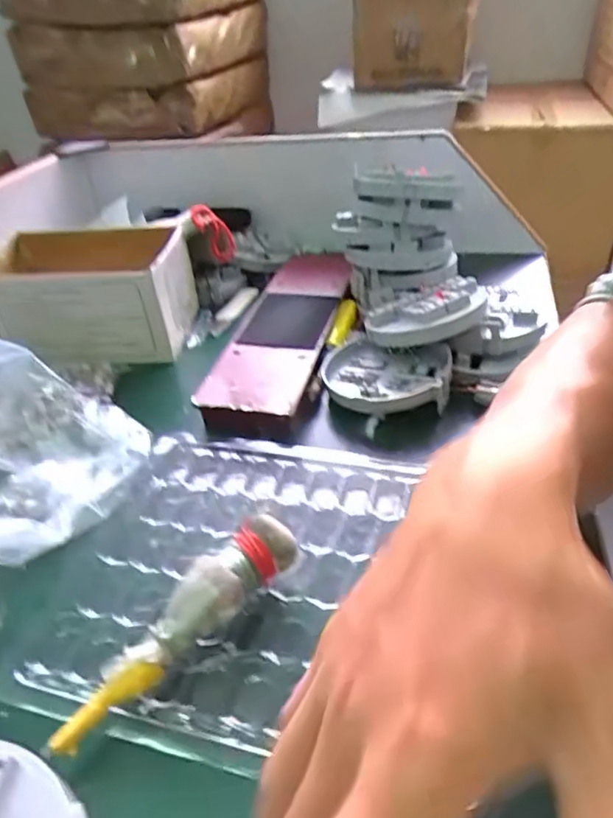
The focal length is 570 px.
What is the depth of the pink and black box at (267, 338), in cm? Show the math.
Edge pixels: (309, 254), (234, 437)
Real size ~ 19.1 cm
Size in the image = sqrt((309 - 234)**2 + (437 - 254)**2) = 198 px
Depth = focal length * real size / size in the image = 570 * 19.1 / 198 = 55.0 cm
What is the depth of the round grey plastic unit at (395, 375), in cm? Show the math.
Edge pixels: (320, 371), (450, 384)
Real size ~ 10.8 cm
Size in the image = sqrt((450 - 320)**2 + (384 - 371)**2) = 131 px
Depth = focal length * real size / size in the image = 570 * 10.8 / 131 = 47.0 cm
